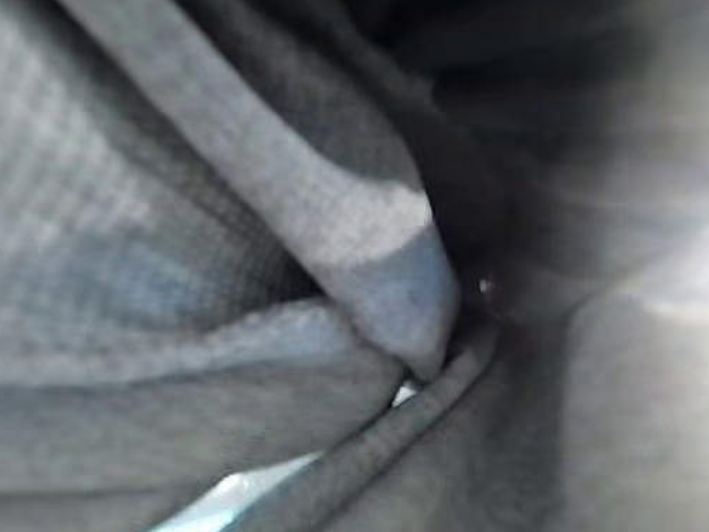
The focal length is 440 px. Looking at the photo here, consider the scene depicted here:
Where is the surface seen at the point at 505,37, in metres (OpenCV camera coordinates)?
(0.019, -0.029, 0.058)

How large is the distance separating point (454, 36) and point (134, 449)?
0.239ft

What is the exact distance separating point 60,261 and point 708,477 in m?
0.090

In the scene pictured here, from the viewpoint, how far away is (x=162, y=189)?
6.1cm

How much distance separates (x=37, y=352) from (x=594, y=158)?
81mm

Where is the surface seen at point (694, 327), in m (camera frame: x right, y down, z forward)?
(0.056, 0.010, 0.072)

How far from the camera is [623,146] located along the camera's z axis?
0.062 metres

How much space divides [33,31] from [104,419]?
0.049 meters

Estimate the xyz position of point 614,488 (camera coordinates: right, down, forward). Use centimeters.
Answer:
(3.7, 3.2, 6.0)

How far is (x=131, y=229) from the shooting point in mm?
61

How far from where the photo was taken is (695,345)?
6.9 centimetres

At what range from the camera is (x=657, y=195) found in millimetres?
66

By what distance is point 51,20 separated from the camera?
5.1cm

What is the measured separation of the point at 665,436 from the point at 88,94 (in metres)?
0.089

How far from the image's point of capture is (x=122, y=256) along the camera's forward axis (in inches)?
2.41

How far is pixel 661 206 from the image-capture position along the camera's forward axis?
2.66 inches

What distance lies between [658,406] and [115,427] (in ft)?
0.265

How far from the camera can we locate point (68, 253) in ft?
0.191
